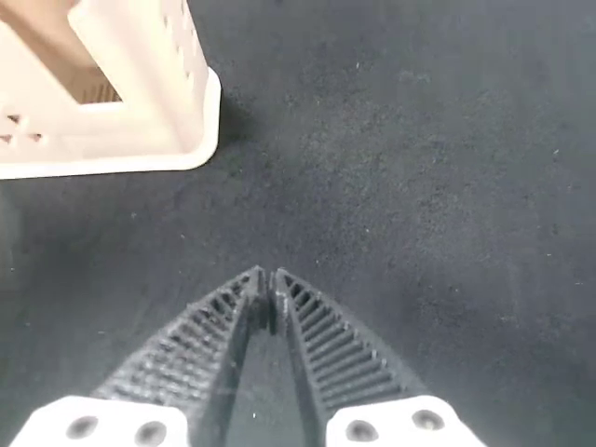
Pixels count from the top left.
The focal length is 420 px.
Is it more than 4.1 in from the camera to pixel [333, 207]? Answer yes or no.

yes

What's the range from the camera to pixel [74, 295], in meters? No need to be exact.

about 0.22 m

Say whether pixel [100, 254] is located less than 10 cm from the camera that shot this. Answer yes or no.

no

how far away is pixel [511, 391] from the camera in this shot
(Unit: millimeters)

about 182 mm

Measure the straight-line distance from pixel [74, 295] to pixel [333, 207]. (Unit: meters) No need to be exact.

about 0.14 m

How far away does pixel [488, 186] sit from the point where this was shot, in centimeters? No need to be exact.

about 22 cm

